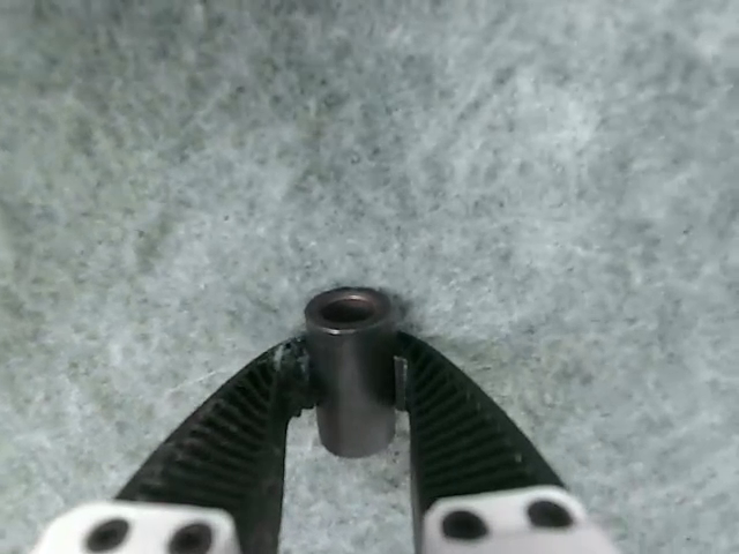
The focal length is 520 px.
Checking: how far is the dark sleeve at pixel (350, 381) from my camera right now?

The dark sleeve at pixel (350, 381) has a depth from the camera of 0.107 m.

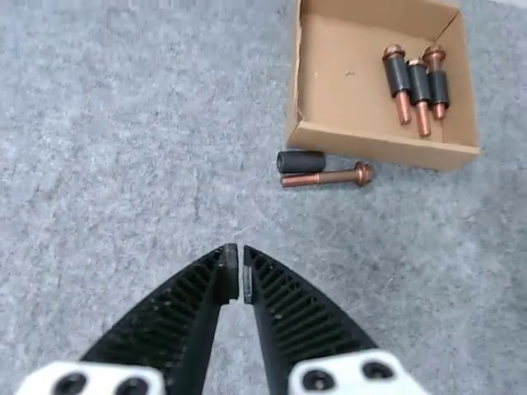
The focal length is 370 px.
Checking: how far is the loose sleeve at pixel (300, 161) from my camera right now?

The loose sleeve at pixel (300, 161) has a depth from the camera of 0.296 m.

